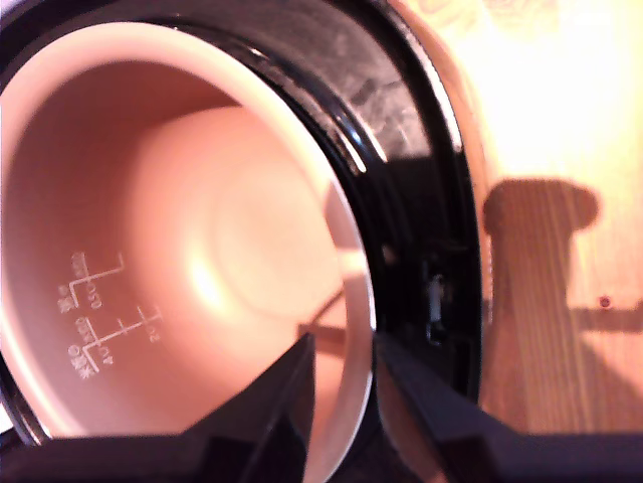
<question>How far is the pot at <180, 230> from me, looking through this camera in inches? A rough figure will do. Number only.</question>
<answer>9</answer>
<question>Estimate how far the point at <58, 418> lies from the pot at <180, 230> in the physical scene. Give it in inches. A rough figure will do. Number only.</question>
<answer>4</answer>
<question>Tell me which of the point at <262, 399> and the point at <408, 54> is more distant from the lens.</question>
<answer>point at <408, 54></answer>
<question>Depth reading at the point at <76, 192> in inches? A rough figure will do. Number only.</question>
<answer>8</answer>
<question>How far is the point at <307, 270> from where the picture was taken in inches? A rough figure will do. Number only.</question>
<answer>9</answer>
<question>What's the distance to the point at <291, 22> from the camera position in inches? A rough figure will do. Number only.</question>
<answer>5</answer>
